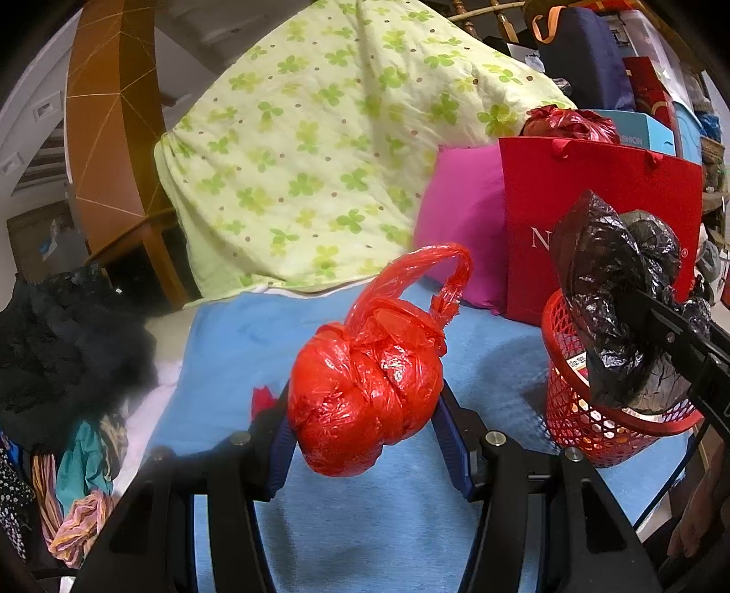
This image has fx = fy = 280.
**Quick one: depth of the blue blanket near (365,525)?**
about 244 mm

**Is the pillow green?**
No, the pillow is pink.

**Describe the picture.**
A robot gripper works above a blue-covered surface in a cluttered room with plastic bags, a basket, clothes and a floral cloth.

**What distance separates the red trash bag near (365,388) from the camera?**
about 90 mm

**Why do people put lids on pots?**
A lid traps heat and steam, so food cooks faster.

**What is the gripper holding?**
It is holding a shiny red plastic bag tied at the top.

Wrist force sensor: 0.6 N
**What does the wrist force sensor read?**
0.6 N

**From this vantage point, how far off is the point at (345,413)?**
about 83 mm

